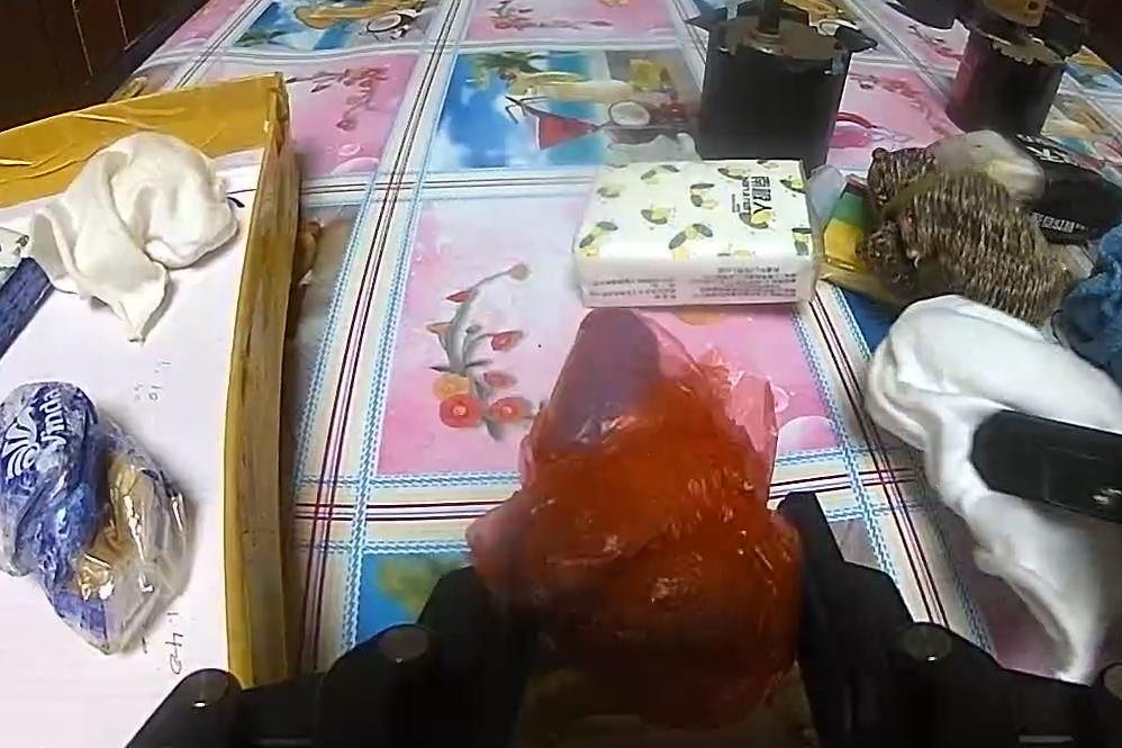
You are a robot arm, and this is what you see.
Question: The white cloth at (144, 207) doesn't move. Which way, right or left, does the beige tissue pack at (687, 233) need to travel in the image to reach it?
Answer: left

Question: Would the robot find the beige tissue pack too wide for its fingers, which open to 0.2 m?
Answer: no

